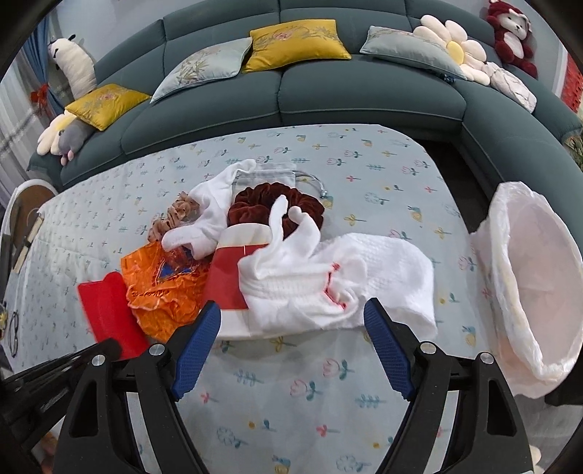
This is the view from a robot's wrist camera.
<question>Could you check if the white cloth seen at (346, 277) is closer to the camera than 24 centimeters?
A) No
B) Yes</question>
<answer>B</answer>
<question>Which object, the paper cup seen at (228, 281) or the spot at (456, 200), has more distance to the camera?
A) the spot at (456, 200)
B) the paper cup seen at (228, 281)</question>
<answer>A</answer>
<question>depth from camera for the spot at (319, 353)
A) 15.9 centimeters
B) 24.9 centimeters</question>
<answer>A</answer>
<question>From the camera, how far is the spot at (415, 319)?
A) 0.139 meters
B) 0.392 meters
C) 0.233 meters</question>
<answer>A</answer>
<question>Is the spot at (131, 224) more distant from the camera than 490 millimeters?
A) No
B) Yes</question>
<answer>A</answer>
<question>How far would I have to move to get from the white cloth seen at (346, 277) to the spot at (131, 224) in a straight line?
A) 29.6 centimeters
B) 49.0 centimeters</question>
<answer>A</answer>
